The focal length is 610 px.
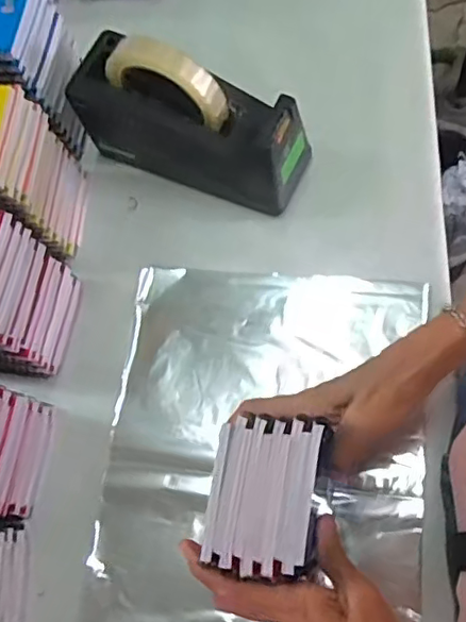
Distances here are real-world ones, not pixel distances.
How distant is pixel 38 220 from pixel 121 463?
21.3cm

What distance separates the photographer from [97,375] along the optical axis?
531mm

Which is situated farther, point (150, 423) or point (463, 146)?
point (463, 146)

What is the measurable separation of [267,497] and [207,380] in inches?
6.68

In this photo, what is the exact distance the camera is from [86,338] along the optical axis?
1.786 ft

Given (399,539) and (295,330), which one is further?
(295,330)

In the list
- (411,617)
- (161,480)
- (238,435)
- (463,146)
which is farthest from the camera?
(463,146)

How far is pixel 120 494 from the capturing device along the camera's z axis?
49.3 cm

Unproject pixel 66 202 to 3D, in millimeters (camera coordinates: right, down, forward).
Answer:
(-148, -96, 561)

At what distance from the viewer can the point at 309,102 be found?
65.1 cm

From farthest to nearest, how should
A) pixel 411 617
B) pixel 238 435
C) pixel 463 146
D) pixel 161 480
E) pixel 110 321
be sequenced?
pixel 463 146 > pixel 110 321 > pixel 161 480 > pixel 411 617 > pixel 238 435

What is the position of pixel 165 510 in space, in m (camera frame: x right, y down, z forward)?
(-0.053, 0.160, 0.486)

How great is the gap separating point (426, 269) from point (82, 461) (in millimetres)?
340

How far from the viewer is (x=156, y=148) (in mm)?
541

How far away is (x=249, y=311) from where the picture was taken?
53.4cm

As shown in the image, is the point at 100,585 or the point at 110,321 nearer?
the point at 100,585

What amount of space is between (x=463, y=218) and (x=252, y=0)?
1.792 feet

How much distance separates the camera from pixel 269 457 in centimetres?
36.5

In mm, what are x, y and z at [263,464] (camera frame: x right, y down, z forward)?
(19, 93, 365)

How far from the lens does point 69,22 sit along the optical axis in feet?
2.227

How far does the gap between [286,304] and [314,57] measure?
295 millimetres

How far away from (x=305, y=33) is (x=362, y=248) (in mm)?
260

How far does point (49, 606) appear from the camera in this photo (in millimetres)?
466
